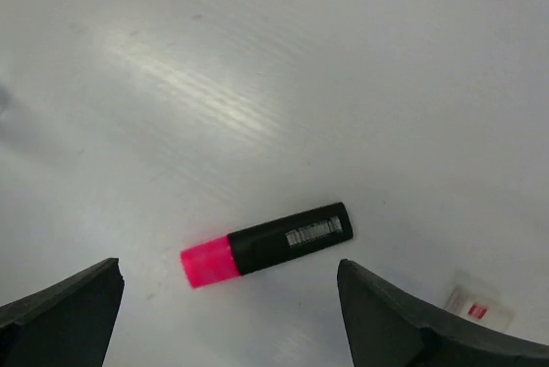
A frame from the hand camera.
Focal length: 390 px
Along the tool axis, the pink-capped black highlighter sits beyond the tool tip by 0.05m.
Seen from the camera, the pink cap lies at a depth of 0.24m.
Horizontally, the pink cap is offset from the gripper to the left.
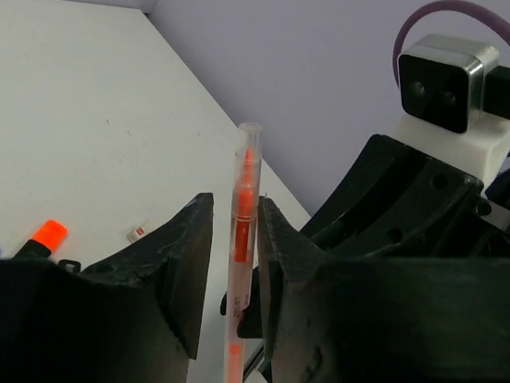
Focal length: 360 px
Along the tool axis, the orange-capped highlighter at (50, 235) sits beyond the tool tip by 0.11m.
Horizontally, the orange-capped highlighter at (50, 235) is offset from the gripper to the left.
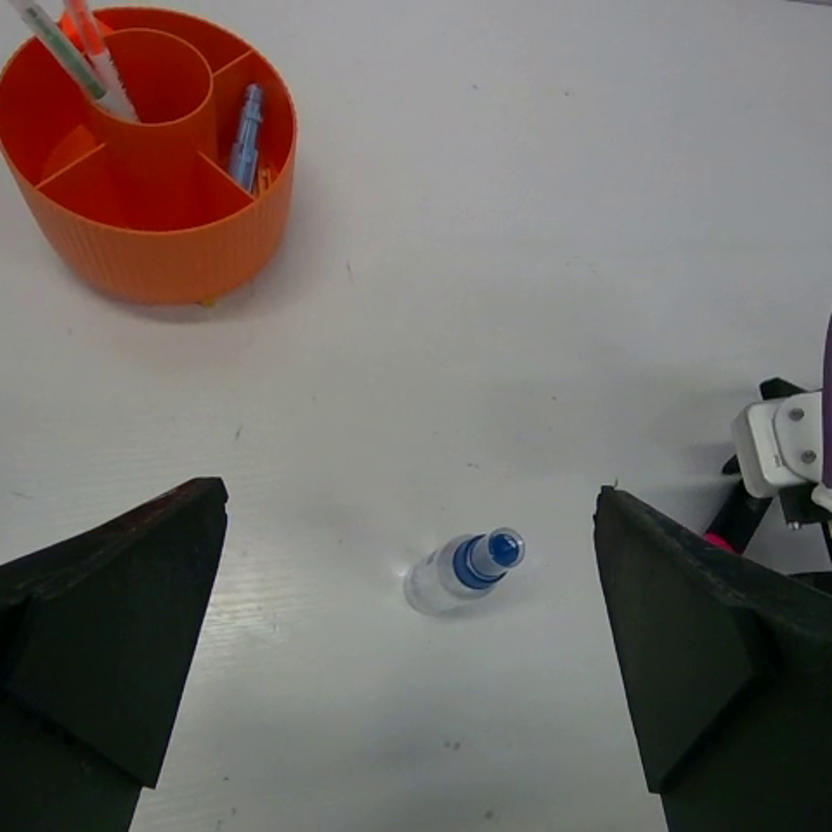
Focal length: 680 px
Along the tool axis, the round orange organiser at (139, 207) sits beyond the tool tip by 0.24m.
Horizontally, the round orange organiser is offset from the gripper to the left.
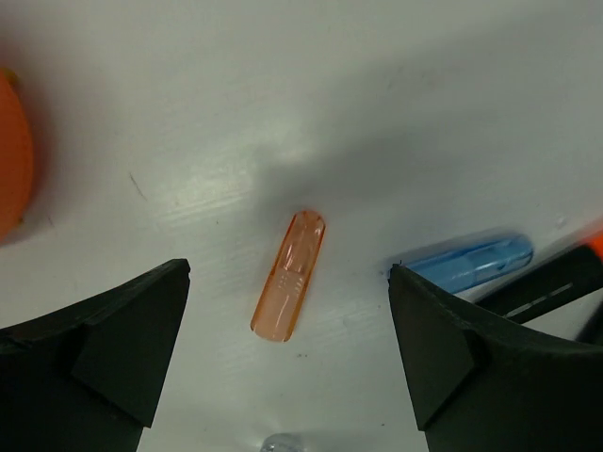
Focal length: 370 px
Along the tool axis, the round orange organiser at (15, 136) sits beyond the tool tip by 0.08m.
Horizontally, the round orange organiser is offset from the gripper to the left.
